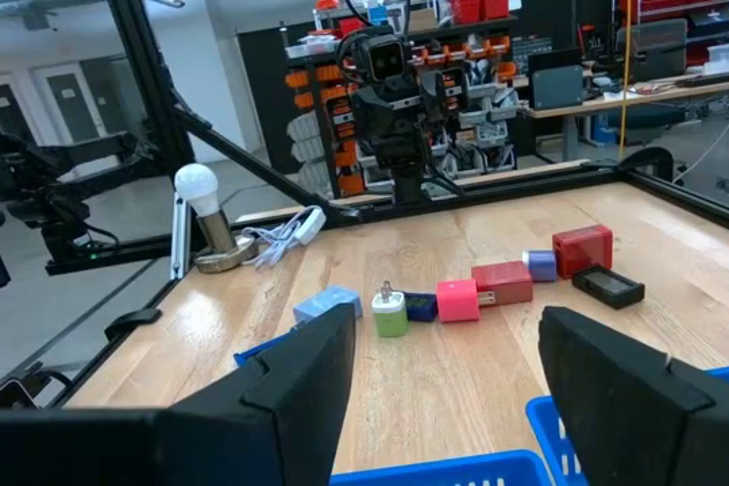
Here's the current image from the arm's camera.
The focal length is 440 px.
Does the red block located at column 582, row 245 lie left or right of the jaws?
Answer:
To line up with the red block located at column 582, row 245, the gripper must shift right.
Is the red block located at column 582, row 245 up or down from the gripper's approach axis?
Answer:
In the tool frame, pointing straight at the red block located at column 582, row 245 requires the gripper to move down.
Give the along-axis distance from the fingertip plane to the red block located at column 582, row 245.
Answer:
The remaining forward travel before the fingers are even with the red block located at column 582, row 245 is 0.329 m.
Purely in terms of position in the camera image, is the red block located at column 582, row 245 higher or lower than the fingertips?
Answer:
In the camera image, the red block located at column 582, row 245 appears higher than the fingertips.
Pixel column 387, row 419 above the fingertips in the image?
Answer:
No.
